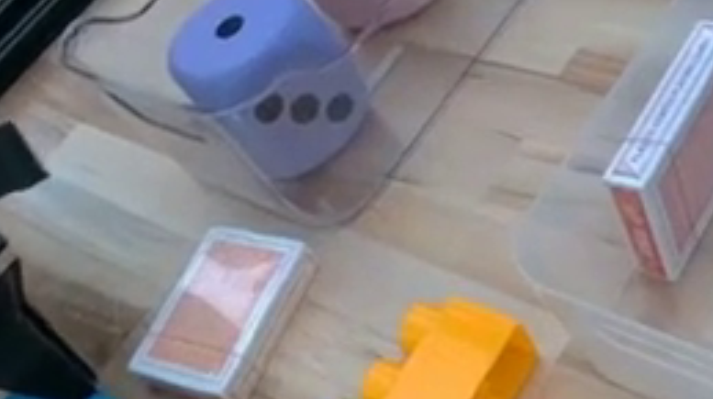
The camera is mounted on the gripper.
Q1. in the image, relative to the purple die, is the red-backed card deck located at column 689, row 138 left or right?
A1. Right.

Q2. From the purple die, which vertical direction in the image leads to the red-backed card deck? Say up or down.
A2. Down.

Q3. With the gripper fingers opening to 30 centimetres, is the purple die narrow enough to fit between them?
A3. Yes.

